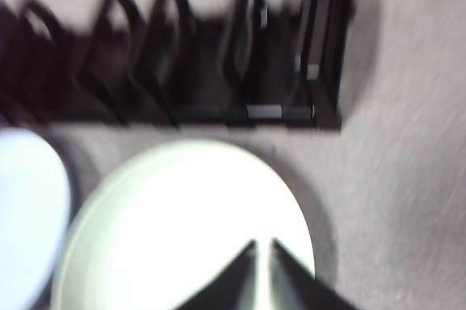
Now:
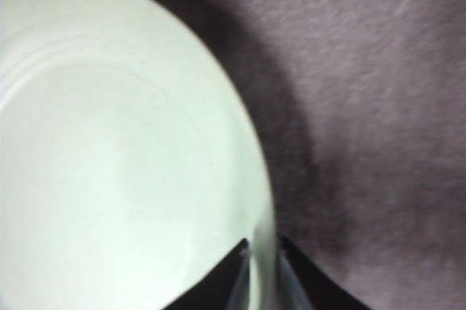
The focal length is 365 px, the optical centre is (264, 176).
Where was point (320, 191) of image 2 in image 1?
[337, 256]
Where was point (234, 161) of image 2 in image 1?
[288, 238]
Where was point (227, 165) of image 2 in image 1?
[284, 240]
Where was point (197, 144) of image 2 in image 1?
[267, 229]
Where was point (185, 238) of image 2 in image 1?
hidden
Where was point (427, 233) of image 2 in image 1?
[397, 278]
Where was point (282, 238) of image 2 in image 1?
on the gripper
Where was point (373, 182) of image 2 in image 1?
[366, 251]
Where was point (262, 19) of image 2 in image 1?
[304, 166]
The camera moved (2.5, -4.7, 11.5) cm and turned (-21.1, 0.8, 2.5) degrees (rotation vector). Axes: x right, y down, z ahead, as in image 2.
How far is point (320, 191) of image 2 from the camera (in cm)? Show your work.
Same point in image 1: (337, 256)
Lens distortion: small
Corrected for the turn = (337, 256) rotated by (21.1, -0.8, -2.5) degrees = (331, 117)
Parallax in y = 117 - 191 = -74 px
Pixels from centre = 117 - 176 = -59 px
Depth = (focal length · move down - pixels from centre · move ahead) / parallax = (365 · (-4.7) - (-59) · 11.5) / (-74) = (-1715.5 - (-678.5)) / (-74) = -1037 / (-74) = 14.0 cm
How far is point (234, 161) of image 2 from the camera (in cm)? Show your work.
Same point in image 1: (288, 238)
Lens distortion: small
Corrected for the turn = (288, 238) rotated by (21.1, -0.8, -2.5) degrees = (283, 101)
Parallax in y = 101 - 161 = -60 px
Pixels from centre = 101 - 176 = -75 px
Depth = (focal length · move down - pixels from centre · move ahead) / parallax = (365 · (-4.7) - (-75) · 11.5) / (-60) = (-1715.5 - (-862.5)) / (-60) = -853 / (-60) = 14.2 cm
